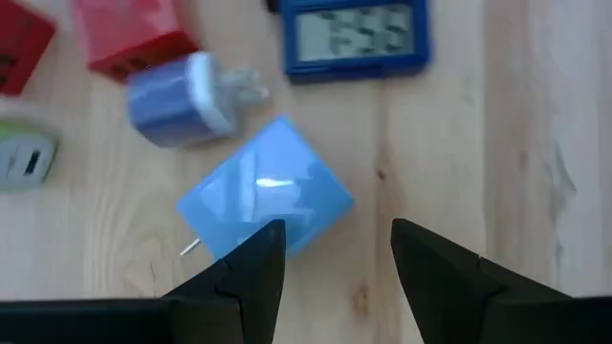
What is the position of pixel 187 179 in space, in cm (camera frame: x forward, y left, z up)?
(15.2, 5.9, -0.2)

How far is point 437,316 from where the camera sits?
0.250ft

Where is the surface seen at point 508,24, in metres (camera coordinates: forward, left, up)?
(0.144, -0.094, 0.071)

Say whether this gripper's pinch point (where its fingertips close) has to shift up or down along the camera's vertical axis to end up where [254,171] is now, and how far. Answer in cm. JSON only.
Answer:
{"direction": "up", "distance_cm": 2.0}

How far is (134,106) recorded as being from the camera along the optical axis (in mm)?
129

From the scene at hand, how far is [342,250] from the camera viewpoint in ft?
0.474

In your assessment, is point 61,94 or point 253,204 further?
point 61,94

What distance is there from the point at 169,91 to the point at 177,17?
3.5 centimetres

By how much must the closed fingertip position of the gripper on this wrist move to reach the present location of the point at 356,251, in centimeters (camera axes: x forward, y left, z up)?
(3.4, -1.2, -1.7)

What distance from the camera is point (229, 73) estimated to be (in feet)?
0.493

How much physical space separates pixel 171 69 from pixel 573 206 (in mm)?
186

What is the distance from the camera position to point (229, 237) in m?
0.122

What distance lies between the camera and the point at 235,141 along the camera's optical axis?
5.94 inches

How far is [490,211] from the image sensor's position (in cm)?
14.0

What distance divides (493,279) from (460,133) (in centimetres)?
9.5

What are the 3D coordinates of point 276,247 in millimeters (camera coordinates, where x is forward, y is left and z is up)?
(87, 9, -21)

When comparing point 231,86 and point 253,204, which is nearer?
point 253,204

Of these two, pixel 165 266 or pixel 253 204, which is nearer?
pixel 253 204

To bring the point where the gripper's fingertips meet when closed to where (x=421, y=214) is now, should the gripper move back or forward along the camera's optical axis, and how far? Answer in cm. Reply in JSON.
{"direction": "forward", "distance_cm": 3.3}

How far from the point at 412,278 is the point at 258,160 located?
6.9cm

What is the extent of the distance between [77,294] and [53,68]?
117 millimetres

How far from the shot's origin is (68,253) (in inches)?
6.06

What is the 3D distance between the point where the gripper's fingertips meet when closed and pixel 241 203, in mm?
39

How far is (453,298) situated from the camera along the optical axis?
0.069 m

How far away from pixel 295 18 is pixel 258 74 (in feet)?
0.101
